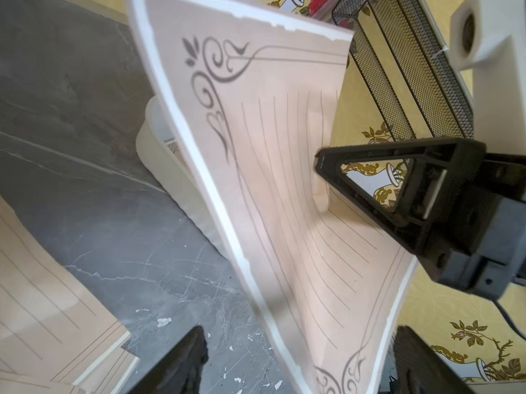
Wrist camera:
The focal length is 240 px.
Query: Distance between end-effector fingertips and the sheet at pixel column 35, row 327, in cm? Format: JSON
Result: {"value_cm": 20.9}
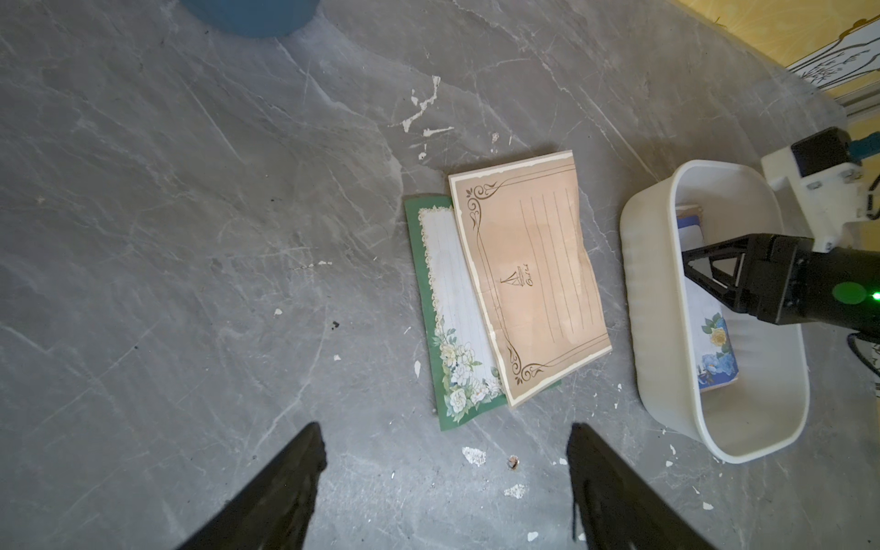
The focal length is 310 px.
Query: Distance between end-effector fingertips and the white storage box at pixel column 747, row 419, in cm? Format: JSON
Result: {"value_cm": 37.7}
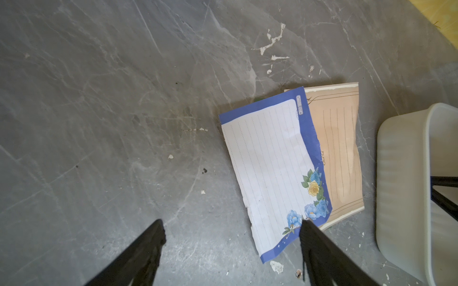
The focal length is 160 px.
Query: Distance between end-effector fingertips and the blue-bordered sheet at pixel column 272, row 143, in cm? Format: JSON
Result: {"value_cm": 12.6}
